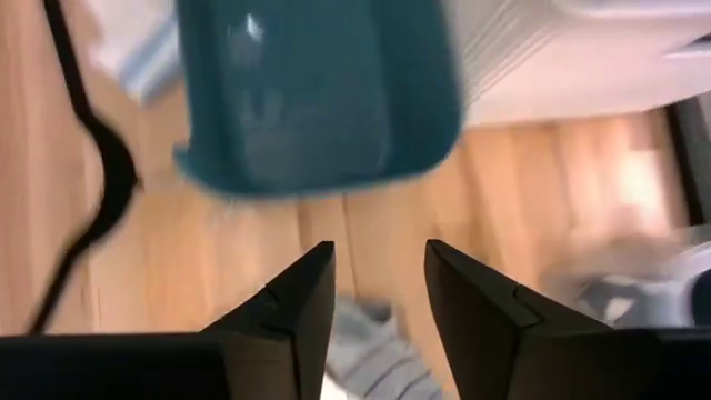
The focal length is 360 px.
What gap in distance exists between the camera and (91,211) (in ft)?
1.03

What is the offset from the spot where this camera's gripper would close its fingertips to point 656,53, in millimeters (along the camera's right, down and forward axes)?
(151, -96, 82)

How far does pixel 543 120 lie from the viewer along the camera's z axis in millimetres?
348

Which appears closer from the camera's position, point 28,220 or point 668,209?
point 28,220

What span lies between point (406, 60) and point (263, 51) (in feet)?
0.46

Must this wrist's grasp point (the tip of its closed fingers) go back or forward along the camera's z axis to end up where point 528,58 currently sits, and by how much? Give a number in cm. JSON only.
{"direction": "forward", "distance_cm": 7.0}

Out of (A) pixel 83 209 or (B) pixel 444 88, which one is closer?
(B) pixel 444 88

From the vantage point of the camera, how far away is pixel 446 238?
346 millimetres

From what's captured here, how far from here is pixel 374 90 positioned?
0.35m

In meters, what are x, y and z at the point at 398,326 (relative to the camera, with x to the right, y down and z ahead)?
(0.041, 0.116, 0.330)

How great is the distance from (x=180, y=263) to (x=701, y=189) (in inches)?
20.72

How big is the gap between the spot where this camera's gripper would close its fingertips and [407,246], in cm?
23.6

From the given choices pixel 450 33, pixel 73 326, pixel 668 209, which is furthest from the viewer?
pixel 668 209

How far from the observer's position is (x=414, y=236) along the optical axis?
0.34 metres

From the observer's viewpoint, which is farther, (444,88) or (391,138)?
(391,138)

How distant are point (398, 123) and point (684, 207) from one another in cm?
31.9

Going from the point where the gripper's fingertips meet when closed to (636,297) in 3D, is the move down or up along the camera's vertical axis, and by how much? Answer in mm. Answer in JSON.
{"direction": "down", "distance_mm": 47}

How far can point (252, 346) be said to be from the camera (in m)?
0.04

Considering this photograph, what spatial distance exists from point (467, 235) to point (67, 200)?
0.36m

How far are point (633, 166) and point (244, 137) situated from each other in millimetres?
398

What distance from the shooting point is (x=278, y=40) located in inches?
13.75

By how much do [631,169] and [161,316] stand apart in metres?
0.48

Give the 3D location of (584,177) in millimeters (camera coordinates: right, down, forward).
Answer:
(238, -23, 370)

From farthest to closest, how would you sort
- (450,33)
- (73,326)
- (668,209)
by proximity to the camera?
(668,209), (73,326), (450,33)

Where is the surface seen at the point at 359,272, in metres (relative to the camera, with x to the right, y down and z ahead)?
(0.005, 0.067, 0.333)

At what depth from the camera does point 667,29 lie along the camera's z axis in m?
0.16

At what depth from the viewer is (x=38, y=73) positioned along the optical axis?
324 millimetres
